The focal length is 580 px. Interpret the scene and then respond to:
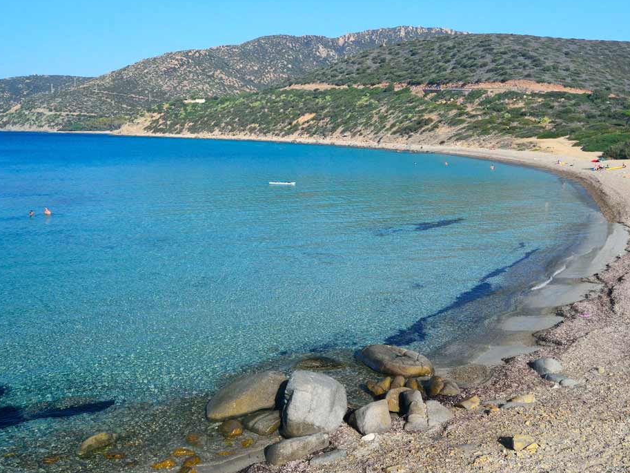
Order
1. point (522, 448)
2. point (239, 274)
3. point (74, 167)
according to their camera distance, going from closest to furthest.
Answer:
point (522, 448)
point (239, 274)
point (74, 167)

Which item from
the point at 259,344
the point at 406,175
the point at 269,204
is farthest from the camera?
the point at 406,175

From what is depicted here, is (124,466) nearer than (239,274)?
Yes

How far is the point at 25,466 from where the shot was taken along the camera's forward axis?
781cm

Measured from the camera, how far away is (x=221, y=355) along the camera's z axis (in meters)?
11.4

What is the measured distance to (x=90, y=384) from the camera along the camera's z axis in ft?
33.8

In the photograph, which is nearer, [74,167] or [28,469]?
[28,469]

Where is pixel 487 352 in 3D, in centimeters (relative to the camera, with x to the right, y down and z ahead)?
(337, 226, 1120)

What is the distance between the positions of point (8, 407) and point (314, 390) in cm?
505

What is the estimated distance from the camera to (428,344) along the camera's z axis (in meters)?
11.8

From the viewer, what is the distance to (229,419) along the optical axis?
8.85 metres

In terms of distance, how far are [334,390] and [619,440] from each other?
3.86 meters

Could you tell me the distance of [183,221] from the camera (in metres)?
26.2

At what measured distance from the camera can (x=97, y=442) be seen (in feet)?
27.1

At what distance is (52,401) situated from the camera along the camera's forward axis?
9.70 m

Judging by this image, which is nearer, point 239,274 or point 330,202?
point 239,274

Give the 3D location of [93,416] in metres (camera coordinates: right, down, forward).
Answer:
(-3.45, 2.81, 9.14)

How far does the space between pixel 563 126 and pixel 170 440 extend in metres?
65.7

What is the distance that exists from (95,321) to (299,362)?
5.34 m

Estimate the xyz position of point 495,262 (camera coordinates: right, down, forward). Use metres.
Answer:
(5.79, 0.84, 18.29)

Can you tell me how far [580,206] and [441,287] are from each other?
16815 mm

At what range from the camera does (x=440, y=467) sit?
6.94 meters

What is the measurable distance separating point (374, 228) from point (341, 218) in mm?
2600
